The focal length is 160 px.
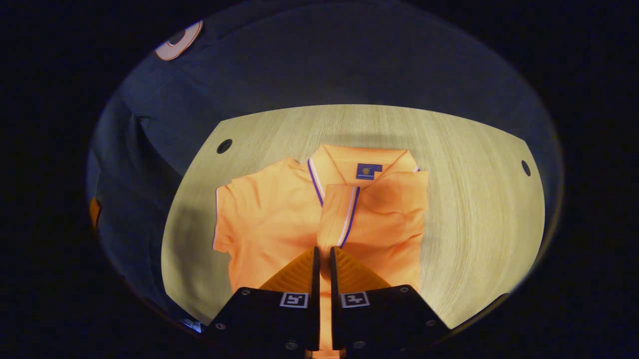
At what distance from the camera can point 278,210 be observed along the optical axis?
0.24 meters

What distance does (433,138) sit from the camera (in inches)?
9.93

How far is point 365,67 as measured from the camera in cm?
21.9

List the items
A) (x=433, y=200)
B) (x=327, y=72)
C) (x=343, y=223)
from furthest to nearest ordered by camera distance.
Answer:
(x=327, y=72)
(x=433, y=200)
(x=343, y=223)

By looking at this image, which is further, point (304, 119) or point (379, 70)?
point (304, 119)

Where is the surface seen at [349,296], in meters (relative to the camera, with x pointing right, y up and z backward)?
(0.016, -0.068, -0.064)

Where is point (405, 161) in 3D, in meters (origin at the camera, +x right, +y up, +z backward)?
(0.138, 0.040, -0.231)

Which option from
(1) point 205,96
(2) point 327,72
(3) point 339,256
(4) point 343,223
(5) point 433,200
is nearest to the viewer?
(3) point 339,256

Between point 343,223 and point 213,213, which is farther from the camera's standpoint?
point 213,213

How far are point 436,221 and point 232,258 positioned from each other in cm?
32.6

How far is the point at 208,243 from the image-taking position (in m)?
0.24

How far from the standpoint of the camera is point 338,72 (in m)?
0.24

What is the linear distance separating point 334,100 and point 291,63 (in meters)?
0.15

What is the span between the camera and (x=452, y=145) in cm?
23.5

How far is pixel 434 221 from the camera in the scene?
0.18 metres

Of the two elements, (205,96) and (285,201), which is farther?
(205,96)

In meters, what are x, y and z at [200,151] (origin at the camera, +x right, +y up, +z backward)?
(-0.388, 0.118, -0.405)

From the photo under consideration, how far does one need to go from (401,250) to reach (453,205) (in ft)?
0.39

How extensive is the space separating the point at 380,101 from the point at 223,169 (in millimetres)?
408

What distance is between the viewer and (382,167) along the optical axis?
242 mm

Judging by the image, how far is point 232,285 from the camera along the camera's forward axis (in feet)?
0.62

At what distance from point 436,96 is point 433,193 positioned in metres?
0.25

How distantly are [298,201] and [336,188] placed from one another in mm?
83
